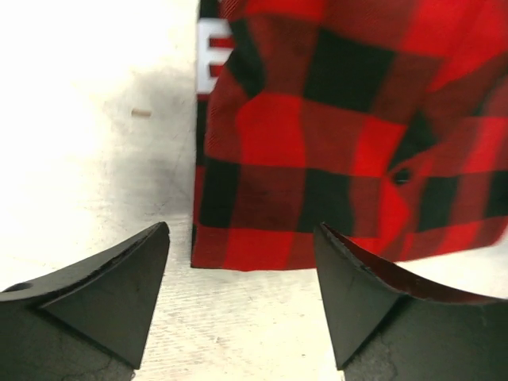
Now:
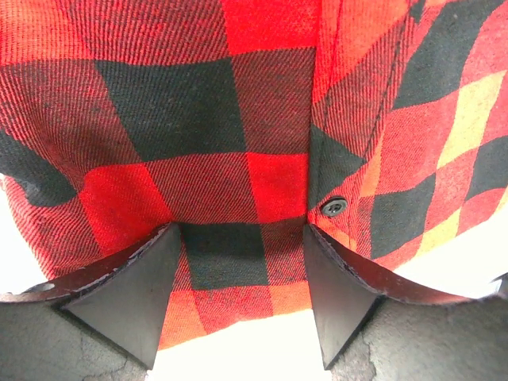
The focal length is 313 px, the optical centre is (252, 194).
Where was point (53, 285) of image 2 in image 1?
on the gripper
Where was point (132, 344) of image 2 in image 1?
on the gripper
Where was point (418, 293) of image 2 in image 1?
on the gripper
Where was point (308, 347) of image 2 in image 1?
out of view
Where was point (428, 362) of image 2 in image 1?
on the gripper
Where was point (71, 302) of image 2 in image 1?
on the gripper
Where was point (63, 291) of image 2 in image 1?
on the gripper
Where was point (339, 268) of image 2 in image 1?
on the gripper
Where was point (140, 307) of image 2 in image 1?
on the gripper
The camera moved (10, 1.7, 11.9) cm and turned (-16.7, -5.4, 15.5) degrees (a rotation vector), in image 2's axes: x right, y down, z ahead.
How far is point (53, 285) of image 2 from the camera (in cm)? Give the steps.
Match in image 1: it moves with the camera, so can't triangulate
Estimated depth ~ 7.6 cm
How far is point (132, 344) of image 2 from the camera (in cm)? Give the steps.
Match in image 1: it moves with the camera, so can't triangulate
Estimated depth ~ 9.2 cm
